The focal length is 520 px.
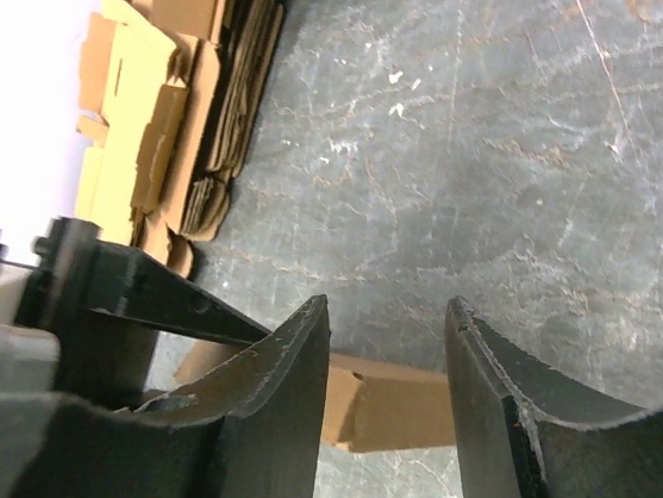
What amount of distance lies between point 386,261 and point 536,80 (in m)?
0.124

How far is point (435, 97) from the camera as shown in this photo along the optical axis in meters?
0.290

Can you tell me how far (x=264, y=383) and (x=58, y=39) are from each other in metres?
0.782

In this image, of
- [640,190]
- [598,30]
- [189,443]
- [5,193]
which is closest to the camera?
[189,443]

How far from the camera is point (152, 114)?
0.490 meters

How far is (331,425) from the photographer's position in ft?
0.563

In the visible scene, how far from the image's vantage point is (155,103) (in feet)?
1.599

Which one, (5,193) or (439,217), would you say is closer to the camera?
(439,217)

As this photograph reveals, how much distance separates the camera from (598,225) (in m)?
0.198

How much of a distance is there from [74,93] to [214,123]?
1.307ft

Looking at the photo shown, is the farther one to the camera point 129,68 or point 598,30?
point 129,68

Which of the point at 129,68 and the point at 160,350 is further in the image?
the point at 129,68

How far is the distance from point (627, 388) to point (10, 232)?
0.811 meters

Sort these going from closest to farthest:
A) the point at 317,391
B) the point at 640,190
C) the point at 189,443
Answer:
1. the point at 189,443
2. the point at 317,391
3. the point at 640,190

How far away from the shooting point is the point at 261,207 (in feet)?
1.396

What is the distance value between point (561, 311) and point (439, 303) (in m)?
0.066

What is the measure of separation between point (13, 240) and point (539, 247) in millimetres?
769

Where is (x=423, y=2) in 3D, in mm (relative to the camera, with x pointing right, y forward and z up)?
(58, 315, 153)

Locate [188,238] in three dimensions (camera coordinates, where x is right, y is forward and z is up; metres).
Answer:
(-0.135, 0.513, 0.010)

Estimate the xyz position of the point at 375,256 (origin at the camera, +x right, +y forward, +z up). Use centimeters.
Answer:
(2.7, 30.2, -0.5)

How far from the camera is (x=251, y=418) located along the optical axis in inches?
2.60

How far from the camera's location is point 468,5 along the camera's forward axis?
28.2 cm

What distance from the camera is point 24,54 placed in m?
0.707
